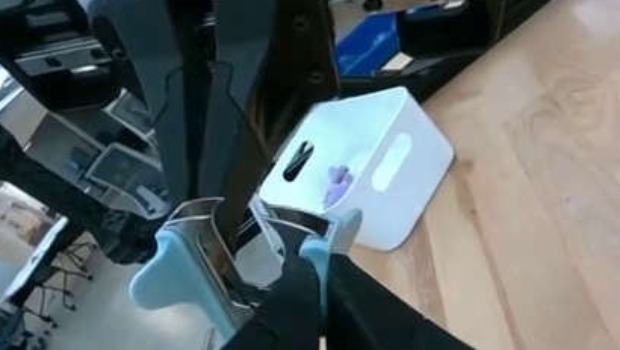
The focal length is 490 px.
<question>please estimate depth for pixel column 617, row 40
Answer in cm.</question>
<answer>41.4 centimeters.</answer>
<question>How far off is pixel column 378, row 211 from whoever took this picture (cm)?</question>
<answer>43.6 centimeters.</answer>
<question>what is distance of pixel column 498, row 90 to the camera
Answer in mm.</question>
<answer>495 millimeters.</answer>
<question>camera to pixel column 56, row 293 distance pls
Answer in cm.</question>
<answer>540.1 centimeters.</answer>
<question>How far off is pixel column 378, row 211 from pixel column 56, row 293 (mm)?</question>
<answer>5953 millimeters.</answer>
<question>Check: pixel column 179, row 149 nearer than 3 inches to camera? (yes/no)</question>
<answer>No.</answer>
